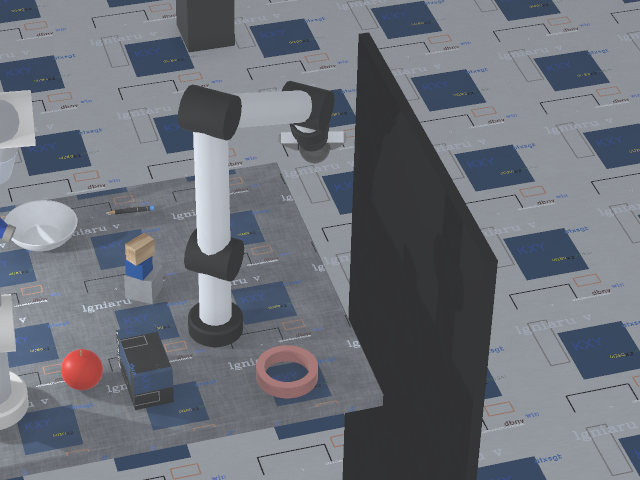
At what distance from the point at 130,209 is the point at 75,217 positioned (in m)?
0.115

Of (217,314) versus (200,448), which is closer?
(217,314)

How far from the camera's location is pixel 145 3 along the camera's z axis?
5884 mm

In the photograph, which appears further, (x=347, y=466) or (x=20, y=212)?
(x=347, y=466)

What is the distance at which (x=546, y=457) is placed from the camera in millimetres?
4466

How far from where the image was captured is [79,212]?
3628 millimetres

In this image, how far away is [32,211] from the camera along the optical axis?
3.591 meters

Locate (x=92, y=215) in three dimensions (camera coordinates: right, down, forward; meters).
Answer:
(-0.414, -0.045, 3.622)

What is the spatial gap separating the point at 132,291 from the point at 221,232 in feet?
0.938

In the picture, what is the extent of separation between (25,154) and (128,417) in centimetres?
219.6

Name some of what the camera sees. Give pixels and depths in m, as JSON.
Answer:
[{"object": "block", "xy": [139, 269], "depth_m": 3.391}, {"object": "bowl", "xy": [42, 224], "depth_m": 3.591}]

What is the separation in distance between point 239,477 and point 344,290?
26.80 inches

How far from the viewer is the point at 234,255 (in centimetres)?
325.8

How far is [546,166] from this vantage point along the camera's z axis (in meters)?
5.302

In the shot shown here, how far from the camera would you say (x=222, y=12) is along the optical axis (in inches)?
221.75

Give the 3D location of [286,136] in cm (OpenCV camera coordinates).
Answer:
(-6.0, -18.6, 358.2)

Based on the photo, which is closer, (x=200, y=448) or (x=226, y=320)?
(x=226, y=320)

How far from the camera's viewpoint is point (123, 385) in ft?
10.754
